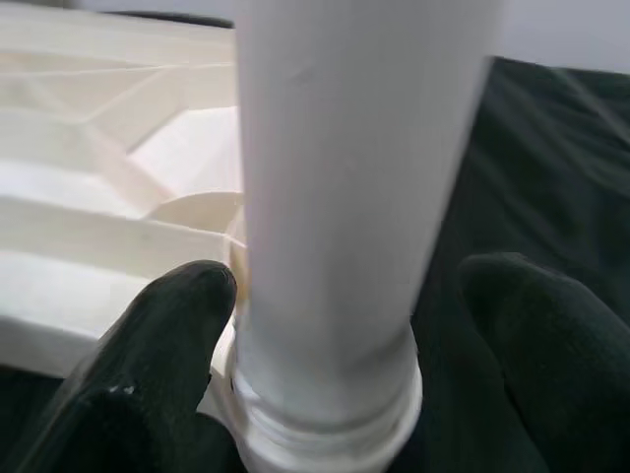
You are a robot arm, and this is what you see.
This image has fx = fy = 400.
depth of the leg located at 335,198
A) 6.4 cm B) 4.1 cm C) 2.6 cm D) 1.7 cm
A)
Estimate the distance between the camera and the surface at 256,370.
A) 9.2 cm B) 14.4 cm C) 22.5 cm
A)
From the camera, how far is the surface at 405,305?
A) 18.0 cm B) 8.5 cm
B)
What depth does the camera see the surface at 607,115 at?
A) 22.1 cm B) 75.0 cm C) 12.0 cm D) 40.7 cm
D)
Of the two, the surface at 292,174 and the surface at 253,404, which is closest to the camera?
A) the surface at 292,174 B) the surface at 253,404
A)
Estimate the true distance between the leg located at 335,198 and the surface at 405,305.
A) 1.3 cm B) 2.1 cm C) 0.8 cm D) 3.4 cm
D)
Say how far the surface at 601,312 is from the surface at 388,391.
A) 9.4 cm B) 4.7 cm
B)
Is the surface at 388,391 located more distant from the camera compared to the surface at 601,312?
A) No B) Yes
B)
